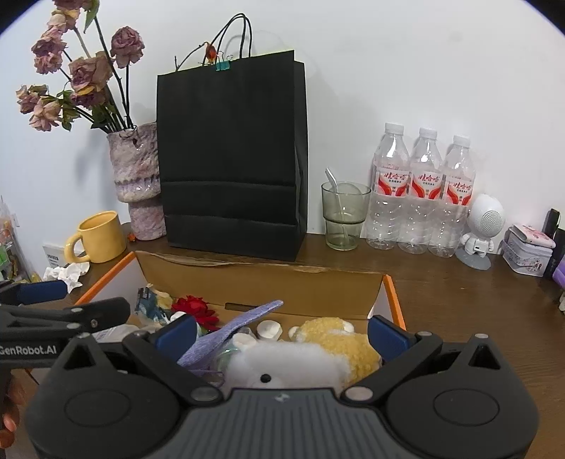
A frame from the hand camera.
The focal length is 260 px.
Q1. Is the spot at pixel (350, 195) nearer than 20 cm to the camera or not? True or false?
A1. False

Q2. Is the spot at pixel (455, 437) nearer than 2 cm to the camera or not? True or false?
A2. False

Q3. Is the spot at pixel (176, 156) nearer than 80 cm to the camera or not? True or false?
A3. True

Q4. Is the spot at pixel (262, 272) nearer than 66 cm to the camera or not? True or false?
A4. True

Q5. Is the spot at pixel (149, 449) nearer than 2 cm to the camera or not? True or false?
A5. False

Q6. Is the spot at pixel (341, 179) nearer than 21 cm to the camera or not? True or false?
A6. False

